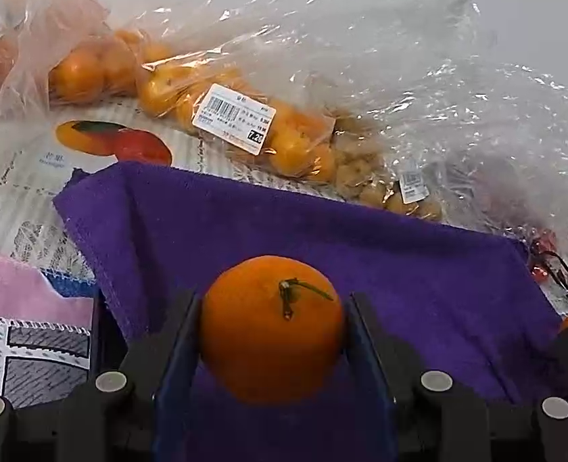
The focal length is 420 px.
Query: Is it the case that the spot at pixel x=452, y=305 lies farther from the camera than the spot at pixel x=152, y=383? (Y/N)
Result: Y
Query: The spot at pixel x=82, y=117 vs the spot at pixel x=404, y=41: is the first one nearer the camera? (Y/N)
Result: Y
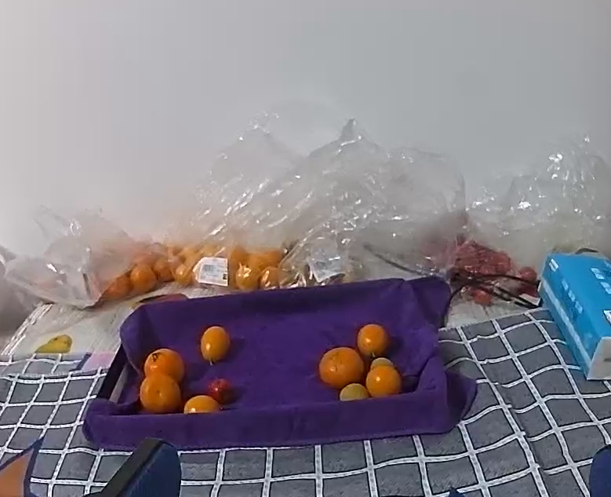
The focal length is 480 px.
Query: Is it the case that the spot at pixel x=126, y=273 lies farther from the camera than the spot at pixel x=89, y=388? (Y/N)
Result: Y
Query: The spot at pixel x=597, y=434 vs the spot at pixel x=167, y=287: is the first one nearer the camera? (Y/N)
Result: Y
